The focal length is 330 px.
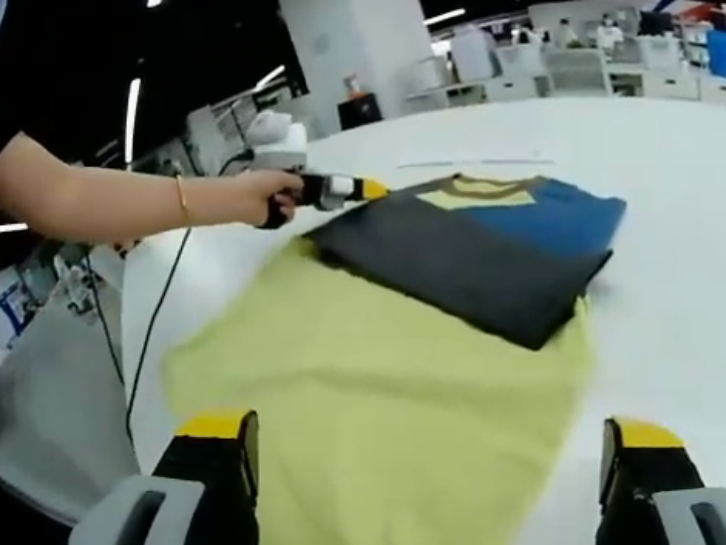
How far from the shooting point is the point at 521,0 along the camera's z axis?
14.266ft

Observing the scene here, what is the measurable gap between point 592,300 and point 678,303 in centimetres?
6.2

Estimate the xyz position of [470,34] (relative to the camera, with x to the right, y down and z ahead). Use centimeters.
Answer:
(71.6, -180.2, 188.8)

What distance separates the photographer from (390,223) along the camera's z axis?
360mm

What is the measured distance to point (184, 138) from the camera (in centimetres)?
488.5

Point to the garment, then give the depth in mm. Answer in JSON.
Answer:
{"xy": [420, 334], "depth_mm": 211}

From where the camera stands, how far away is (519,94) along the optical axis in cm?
187.7

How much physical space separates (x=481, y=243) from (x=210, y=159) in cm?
610.3

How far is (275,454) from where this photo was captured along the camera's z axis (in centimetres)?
17.5

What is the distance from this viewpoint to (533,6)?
4289mm

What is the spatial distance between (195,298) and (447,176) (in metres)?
0.412

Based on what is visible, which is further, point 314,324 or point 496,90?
point 496,90

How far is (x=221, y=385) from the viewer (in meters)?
0.251

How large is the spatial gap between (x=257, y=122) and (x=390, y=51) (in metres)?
2.957

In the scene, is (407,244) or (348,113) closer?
(407,244)

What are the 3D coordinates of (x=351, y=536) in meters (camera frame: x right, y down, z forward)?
(-0.012, 0.123, 0.118)

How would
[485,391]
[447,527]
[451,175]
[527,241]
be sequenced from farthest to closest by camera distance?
[451,175] > [527,241] > [485,391] > [447,527]

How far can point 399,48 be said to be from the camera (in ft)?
8.639
